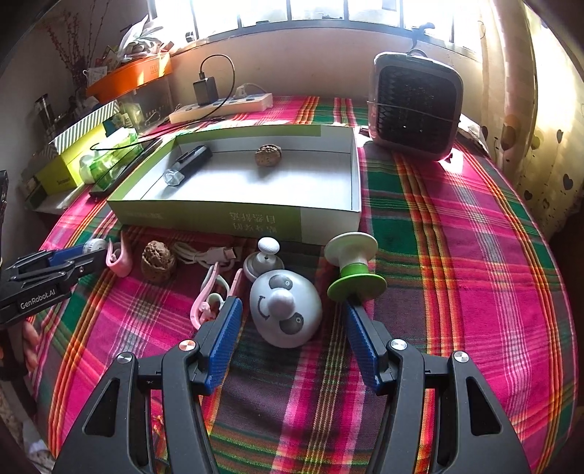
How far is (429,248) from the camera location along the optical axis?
0.497 feet

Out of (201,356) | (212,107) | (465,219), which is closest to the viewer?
(201,356)

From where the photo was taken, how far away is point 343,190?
0.651 feet

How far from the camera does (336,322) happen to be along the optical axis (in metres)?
0.124

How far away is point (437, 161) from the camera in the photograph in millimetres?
239

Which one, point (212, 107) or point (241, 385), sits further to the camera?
point (212, 107)

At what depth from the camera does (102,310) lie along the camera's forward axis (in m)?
0.133

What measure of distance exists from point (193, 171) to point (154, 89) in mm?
490

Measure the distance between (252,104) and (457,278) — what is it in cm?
44.8

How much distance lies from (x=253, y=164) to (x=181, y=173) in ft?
0.278

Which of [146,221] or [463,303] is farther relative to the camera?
[146,221]

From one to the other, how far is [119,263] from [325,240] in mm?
165

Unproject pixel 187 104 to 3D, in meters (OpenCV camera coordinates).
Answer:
(-0.324, -0.440, 0.552)

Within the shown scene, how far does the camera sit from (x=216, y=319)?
0.093 metres

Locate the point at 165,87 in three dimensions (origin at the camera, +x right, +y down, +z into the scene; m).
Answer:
(-0.377, -0.473, 0.473)

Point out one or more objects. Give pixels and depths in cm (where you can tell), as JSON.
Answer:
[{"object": "small flashlight", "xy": [188, 164], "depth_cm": 23.3}, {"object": "white cable", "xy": [204, 253]}, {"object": "green-and-white spool", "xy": [356, 266], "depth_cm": 11.7}, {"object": "white panda-face dome", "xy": [285, 308], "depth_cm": 10.4}, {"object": "shallow green-and-white box", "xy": [204, 215], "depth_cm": 15.8}, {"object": "walnut", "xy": [268, 155], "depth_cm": 21.6}]

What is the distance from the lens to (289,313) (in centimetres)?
10.5

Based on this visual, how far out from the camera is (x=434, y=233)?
0.526 ft
